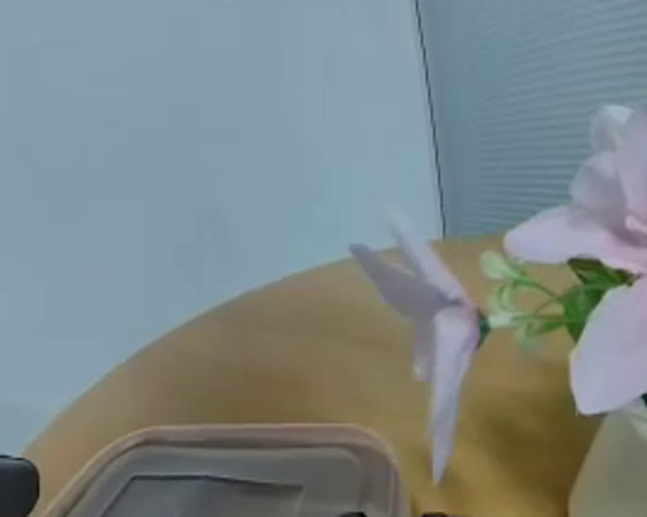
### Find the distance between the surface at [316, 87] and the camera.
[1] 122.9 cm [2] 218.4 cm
[1]

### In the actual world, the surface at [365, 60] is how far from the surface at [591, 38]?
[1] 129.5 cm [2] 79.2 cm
[2]

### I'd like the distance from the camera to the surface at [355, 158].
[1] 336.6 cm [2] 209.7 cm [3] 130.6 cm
[3]

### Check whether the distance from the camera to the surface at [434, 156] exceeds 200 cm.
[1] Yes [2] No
[2]

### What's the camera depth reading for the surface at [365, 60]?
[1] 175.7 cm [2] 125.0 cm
[2]

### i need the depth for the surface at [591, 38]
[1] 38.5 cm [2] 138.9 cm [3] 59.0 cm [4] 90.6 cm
[3]

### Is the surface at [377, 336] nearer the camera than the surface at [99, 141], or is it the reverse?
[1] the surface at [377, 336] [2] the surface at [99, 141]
[1]

